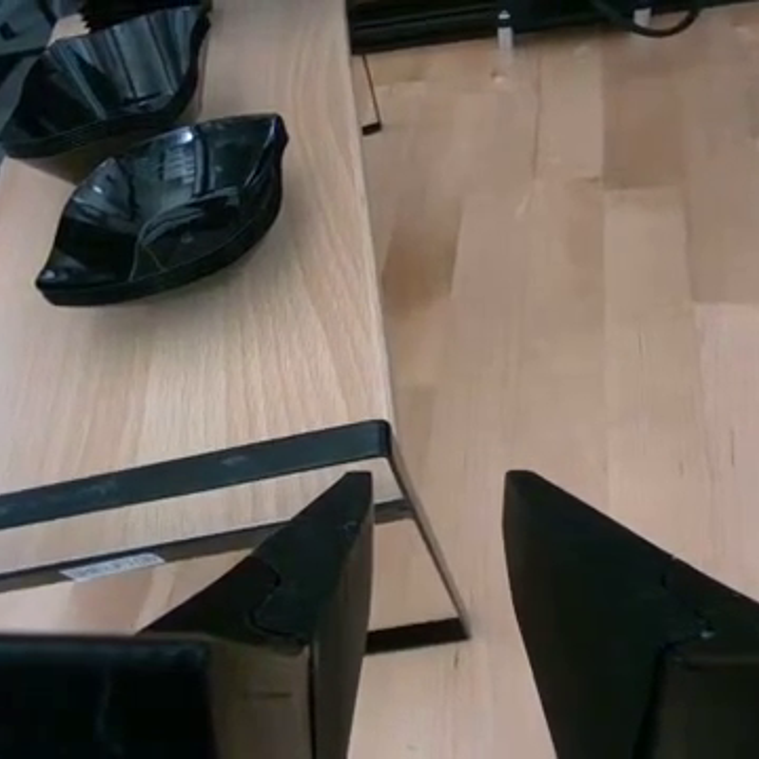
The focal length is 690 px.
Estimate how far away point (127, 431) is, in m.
0.24
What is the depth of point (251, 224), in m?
0.25
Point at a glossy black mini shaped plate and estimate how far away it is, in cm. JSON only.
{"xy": [173, 207], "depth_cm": 25.5}
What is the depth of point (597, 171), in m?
0.46
